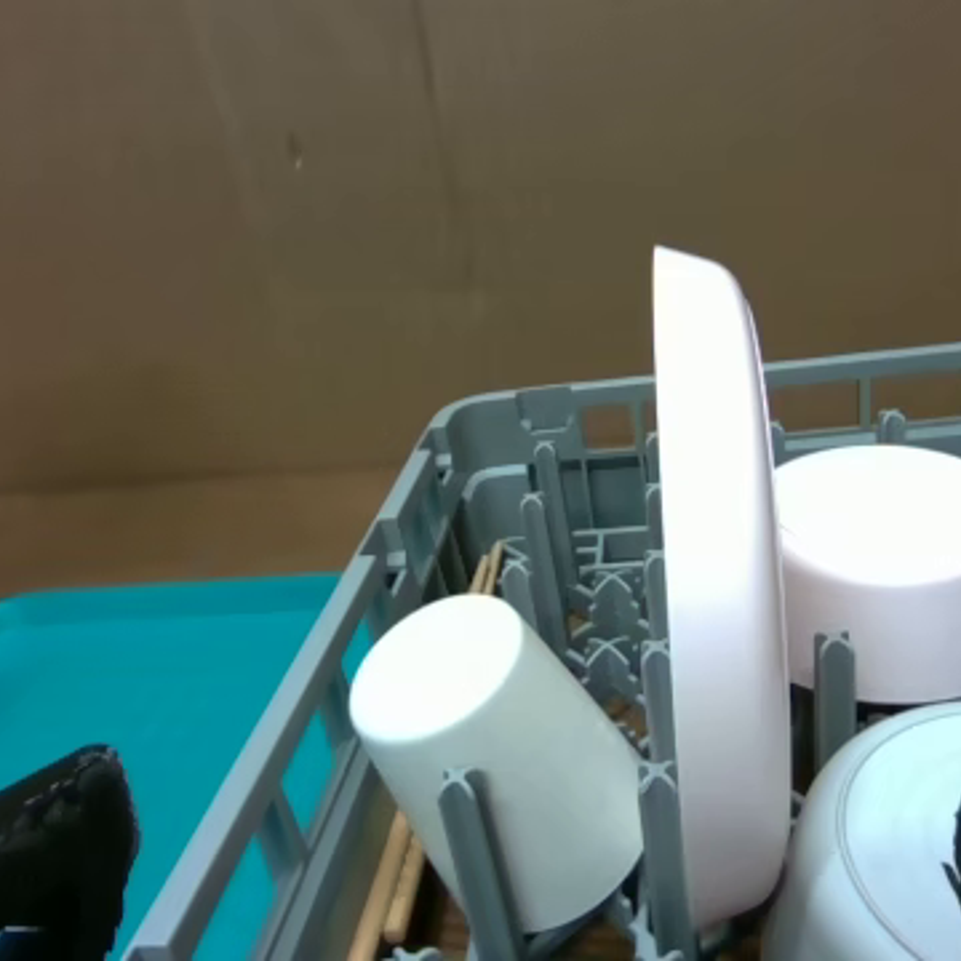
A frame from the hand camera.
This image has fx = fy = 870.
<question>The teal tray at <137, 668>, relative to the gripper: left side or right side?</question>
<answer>Left</answer>
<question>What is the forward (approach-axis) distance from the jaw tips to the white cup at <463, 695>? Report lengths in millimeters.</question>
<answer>118 mm</answer>
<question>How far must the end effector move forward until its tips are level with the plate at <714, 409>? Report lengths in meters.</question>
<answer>0.091 m</answer>
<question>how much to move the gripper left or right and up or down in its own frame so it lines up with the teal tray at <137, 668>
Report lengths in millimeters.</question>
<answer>Left by 219 mm; down by 214 mm</answer>
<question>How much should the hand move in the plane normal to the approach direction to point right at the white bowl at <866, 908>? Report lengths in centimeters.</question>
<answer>Right by 6.4 cm; down by 7.7 cm</answer>
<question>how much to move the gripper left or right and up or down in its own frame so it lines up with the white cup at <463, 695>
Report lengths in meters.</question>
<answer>Left by 0.022 m; down by 0.081 m</answer>
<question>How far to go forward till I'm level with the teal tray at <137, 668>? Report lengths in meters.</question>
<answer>0.305 m</answer>
